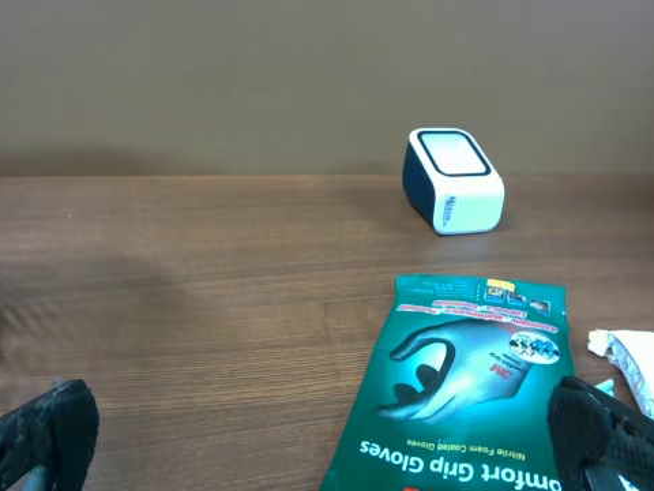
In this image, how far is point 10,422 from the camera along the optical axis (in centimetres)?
7.2

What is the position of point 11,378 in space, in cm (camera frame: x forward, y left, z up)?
(30.1, 21.7, -9.2)

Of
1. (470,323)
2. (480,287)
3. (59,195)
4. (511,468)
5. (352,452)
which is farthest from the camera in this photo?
(59,195)

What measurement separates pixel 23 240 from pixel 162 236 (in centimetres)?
13.5

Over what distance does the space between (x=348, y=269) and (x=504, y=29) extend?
0.39m

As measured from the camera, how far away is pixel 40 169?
58.3 centimetres

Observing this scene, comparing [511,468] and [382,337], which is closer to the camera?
[511,468]

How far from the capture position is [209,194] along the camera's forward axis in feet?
1.82

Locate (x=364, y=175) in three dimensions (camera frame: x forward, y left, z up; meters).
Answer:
(0.639, -0.054, 0.101)

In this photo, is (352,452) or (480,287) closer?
(352,452)

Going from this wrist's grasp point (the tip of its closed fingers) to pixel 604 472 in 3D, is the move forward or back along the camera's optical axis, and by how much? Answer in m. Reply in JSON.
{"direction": "back", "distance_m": 0.019}

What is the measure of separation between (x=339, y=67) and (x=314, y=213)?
0.19 metres

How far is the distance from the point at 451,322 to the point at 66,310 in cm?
31.2

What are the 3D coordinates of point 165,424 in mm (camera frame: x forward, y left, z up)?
(279, 103, -114)

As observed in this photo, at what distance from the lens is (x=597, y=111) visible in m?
0.65

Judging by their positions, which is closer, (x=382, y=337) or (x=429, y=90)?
(x=382, y=337)

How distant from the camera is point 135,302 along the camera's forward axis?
377 millimetres

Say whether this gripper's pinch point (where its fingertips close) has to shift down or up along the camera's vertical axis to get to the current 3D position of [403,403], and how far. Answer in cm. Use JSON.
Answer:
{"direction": "down", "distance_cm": 6.8}

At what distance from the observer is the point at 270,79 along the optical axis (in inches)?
21.89

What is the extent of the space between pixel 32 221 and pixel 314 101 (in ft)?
1.18

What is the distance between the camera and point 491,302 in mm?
352

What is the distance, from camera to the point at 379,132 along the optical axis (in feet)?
2.03

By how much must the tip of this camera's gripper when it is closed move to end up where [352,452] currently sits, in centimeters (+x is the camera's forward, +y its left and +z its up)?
(16.4, -1.6, -8.7)

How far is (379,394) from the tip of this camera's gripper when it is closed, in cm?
21.3

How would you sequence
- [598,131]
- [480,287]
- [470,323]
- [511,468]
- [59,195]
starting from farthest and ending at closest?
[598,131]
[59,195]
[480,287]
[470,323]
[511,468]

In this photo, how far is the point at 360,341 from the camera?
0.35 metres

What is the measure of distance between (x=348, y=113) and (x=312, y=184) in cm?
10.7
